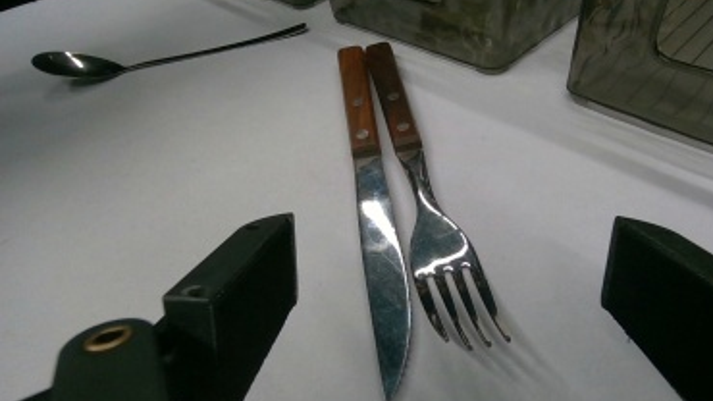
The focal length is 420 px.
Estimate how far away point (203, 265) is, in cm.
7.1
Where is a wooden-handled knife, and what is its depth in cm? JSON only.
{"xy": [376, 255], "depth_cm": 15.6}
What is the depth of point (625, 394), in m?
0.113
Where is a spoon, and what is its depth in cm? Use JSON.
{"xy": [79, 64], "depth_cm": 28.7}
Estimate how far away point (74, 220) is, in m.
0.197
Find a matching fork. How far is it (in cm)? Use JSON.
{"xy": [438, 251], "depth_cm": 15.4}
